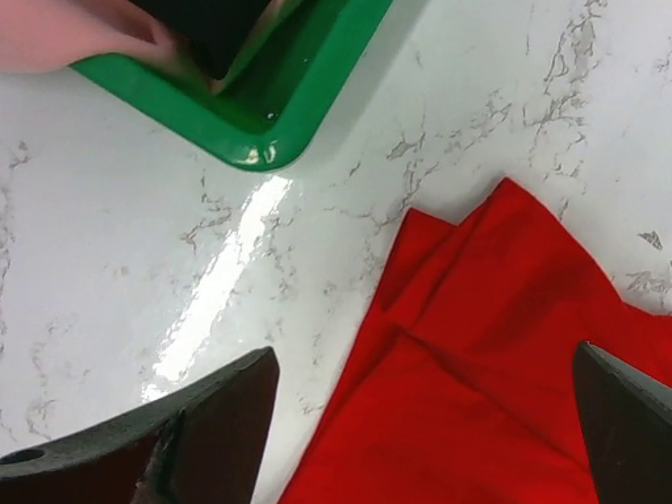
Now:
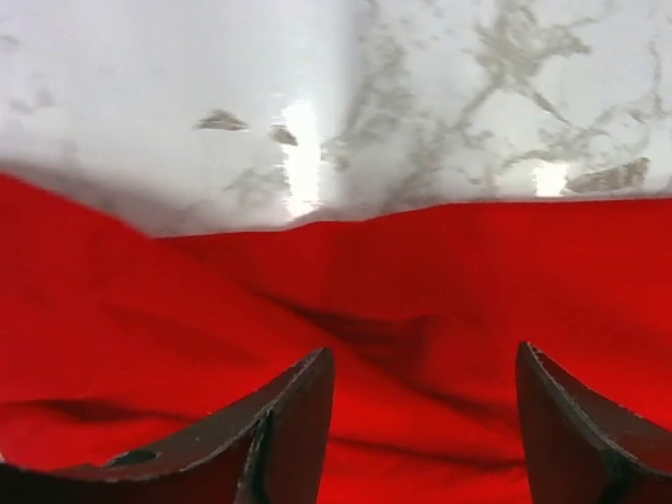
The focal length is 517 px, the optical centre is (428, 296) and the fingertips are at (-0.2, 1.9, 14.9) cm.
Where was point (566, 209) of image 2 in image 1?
out of view
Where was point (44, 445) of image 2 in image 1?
[413, 381]
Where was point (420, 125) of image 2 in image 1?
out of view
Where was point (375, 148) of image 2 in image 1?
out of view
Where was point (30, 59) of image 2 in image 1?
[584, 151]
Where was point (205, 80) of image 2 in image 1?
[660, 215]
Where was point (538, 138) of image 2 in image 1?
out of view
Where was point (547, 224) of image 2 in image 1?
out of view
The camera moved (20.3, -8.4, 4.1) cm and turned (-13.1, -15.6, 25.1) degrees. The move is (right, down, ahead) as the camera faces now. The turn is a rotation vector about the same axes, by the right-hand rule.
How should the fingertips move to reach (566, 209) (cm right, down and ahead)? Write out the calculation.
Match in image 1: out of view, so can't triangulate
Depth ≈ 17.0 cm
Right of the camera = (x − centre x) × depth ÷ focal length = (566 − 428) × 17.0 ÷ 517 = 4.5 cm
Down from the camera = (y − centre y) × depth ÷ focal length = (209 − 296) × 17.0 ÷ 517 = -2.9 cm
Offset = (right, down, depth) − fingertips = (4.5, -2.9, 17.0) − (-0.2, 1.9, 14.9) = (4.7, -4.8, 2.1) cm
If I closed now, would that point be between the fingertips? no
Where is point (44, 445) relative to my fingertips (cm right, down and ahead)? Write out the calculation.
Match in image 1: (413, 381)
Lens distortion: small
Corrected for the turn = (413, 381) rotated by (13.1, 15.6, -25.1) degrees = (565, 233)
Shift in x = 565 − 44 = 521 px
Pixels from centre = 565 − 428 = 137 px
Depth = (focal length × move right − pixels from centre × move ahead) ÷ shift = (517 × 20.3 − 137 × 4.1) ÷ 521 = (10495.1 − 561.7) ÷ 521 = 9933.4 ÷ 521 = 19.1 cm
Right of the camera ≈ -14.4 cm
Down from the camera ≈ 5.6 cm
Offset = (right, down, depth) − fingertips = (-14.4, 5.6, 19.1) − (-0.2, 1.9, 14.9) = (-14.2, 3.7, 4.2) cm
If I closed now, would that point be between the fingertips? no
